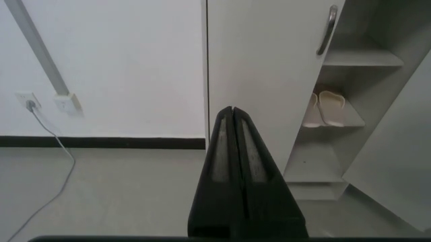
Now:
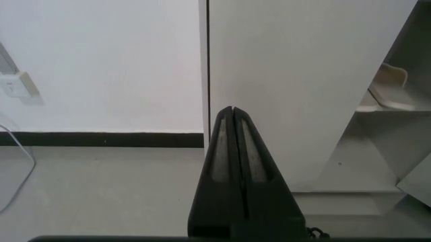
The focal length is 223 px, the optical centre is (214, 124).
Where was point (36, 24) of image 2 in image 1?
[88, 63]
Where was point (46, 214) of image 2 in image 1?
[89, 198]
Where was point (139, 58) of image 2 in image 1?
[159, 85]
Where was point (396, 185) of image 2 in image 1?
[342, 177]
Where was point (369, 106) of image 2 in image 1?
[315, 123]
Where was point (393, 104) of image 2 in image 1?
[331, 122]
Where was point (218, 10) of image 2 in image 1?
[215, 79]
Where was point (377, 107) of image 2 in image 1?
[322, 124]
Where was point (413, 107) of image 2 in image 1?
[342, 125]
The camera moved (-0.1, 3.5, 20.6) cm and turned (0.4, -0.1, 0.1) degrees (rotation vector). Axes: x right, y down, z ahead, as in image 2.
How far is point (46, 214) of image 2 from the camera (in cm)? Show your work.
Match in image 1: (89, 198)
Lens distortion: small
Without the rotation = (89, 198) rotated by (-0.4, 0.1, -0.1) degrees = (89, 200)
Disparity in x = 89 - 46 = 43 px
Pixels from centre = 89 - 214 = -125 px
Depth = (focal length * move right - pixels from centre * move ahead) / disparity = (223 * (-0.1) - (-125) * 20.6) / 43 = (-22.3 - (-2575)) / 43 = 2552.7 / 43 = 59.4 cm
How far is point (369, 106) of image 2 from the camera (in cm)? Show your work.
Match in image 1: (315, 123)
Lens distortion: small
Without the rotation = (315, 123) rotated by (-0.4, 0.1, -0.1) degrees = (315, 124)
Disparity in x = 315 - 369 = -54 px
Pixels from centre = 315 - 214 = 101 px
Depth = (focal length * move right - pixels from centre * move ahead) / disparity = (223 * (-0.1) - 101 * 20.6) / (-54) = (-22.3 - 2080.6) / (-54) = -2102.9 / (-54) = 38.9 cm
